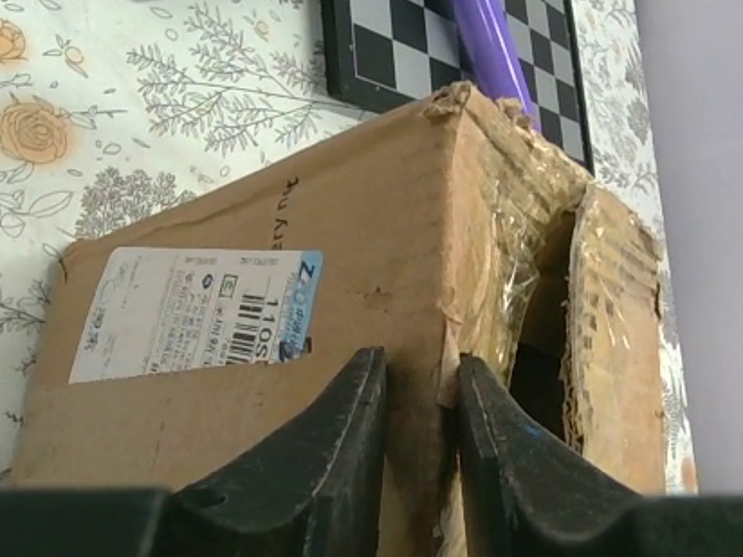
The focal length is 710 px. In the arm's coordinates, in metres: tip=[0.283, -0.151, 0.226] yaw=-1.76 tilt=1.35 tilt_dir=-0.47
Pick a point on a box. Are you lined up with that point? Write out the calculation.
Box: at (464, 237)
Where the gripper would land if it went straight down: (42, 432)
Gap right in the picture: about 0.000 m
Gap up in the picture: about 0.027 m
Picture right, in the arm's axes = (cos(yaw), sin(yaw)) = (cos(-1.76), sin(-1.76)) = (-0.188, -0.982)
Picture up, in the arm's axes = (-sin(yaw), cos(yaw)) = (0.982, -0.188)
Move = gap right * picture right + gap up * picture up = 0.000 * (-0.188, -0.982) + 0.027 * (0.982, -0.188) = (0.027, -0.005) m
Target = tip + move = (0.283, -0.151) + (0.027, -0.005) = (0.310, -0.156) m
Length of the move = sqrt(0.027^2 + (-0.005)^2) = 0.027 m
Lined up (within 0.02 m)? 0.027 >= 0.02, so no
